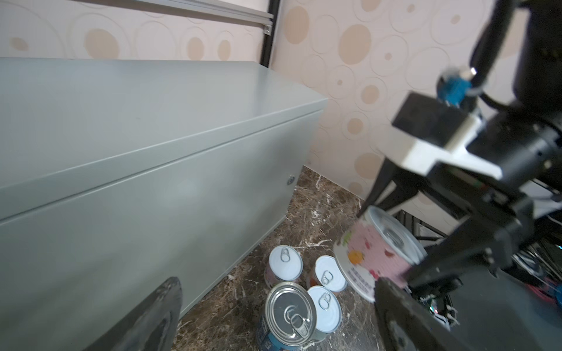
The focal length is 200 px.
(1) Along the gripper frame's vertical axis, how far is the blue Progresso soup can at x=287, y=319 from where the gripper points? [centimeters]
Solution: Down by 23.8 cm.
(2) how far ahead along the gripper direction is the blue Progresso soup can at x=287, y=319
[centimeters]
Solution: 11.8 cm.
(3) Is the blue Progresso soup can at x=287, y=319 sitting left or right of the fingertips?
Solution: Right.
